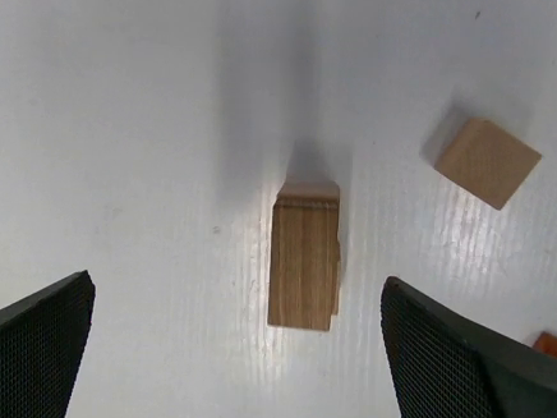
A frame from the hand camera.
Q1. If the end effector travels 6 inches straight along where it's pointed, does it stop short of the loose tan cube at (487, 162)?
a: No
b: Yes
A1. a

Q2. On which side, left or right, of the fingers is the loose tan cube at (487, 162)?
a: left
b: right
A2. b

